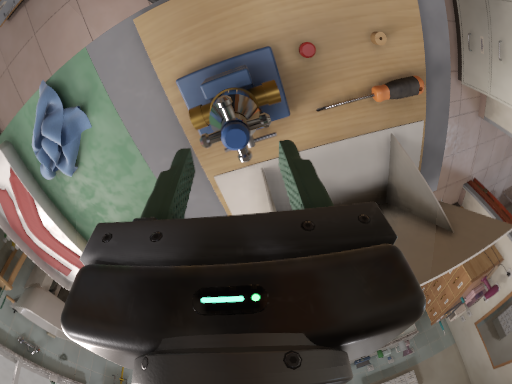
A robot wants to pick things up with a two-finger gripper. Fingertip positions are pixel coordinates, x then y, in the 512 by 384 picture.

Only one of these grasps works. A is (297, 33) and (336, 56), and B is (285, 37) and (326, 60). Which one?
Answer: B

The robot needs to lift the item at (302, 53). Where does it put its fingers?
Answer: [[304, 65], [307, 35]]

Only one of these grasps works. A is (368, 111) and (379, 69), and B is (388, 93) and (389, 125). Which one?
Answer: A

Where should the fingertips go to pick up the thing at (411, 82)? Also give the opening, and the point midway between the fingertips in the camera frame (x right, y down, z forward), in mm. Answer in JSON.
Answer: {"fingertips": [[381, 71], [390, 108]], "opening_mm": 68, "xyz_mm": [216, -168, 314]}

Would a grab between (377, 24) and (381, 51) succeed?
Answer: Yes

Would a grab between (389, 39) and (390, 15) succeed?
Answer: No

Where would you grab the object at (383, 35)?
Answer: [[376, 25], [377, 50]]

